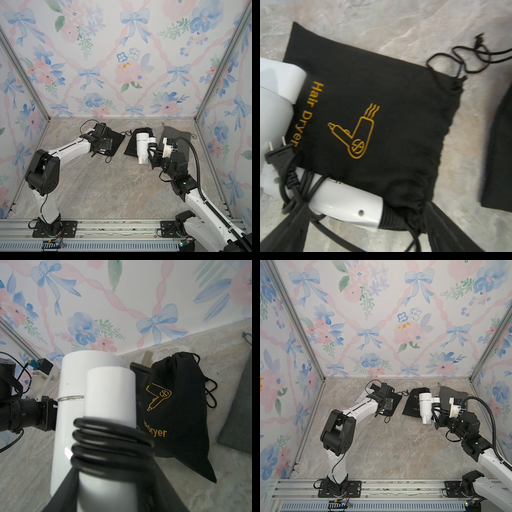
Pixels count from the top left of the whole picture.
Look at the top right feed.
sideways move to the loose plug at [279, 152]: 8.9 centimetres left
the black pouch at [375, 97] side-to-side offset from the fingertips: 1.1 centimetres right
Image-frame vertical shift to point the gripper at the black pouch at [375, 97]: up
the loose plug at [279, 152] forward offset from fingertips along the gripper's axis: 5.5 centimetres
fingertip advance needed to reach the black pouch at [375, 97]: 12.4 centimetres
